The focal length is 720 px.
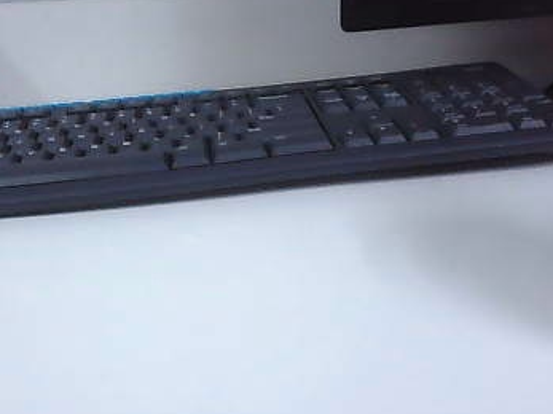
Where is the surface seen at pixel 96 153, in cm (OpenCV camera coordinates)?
(-10.6, -3.1, 41.7)

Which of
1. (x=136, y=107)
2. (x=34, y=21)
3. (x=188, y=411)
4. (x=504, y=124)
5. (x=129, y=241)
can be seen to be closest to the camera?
(x=188, y=411)

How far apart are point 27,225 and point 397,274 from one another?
200 mm

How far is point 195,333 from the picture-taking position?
30.8cm

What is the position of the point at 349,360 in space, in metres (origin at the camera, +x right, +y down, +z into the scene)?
(0.029, 0.062, 0.294)

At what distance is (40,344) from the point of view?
0.988 ft

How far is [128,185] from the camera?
1.291ft

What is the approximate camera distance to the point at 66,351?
0.298 m

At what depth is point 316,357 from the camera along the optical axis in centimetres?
29.6

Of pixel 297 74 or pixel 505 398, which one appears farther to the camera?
pixel 297 74

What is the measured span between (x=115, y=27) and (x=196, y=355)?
0.365 meters

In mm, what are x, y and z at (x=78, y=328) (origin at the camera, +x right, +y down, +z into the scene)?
(-86, 53, 311)

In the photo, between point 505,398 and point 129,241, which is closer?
point 505,398

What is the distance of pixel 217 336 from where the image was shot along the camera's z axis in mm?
307

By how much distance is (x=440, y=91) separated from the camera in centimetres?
48.5

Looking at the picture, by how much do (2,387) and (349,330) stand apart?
0.144 metres

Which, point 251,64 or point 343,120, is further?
point 251,64

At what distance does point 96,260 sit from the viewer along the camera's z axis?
0.360 metres

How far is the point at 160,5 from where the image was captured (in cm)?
57.6

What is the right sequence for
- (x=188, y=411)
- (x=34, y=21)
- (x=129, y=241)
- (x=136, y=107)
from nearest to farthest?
1. (x=188, y=411)
2. (x=129, y=241)
3. (x=136, y=107)
4. (x=34, y=21)

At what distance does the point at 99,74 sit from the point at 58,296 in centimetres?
30.8

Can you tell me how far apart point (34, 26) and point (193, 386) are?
39.8 cm

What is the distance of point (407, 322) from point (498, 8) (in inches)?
8.40
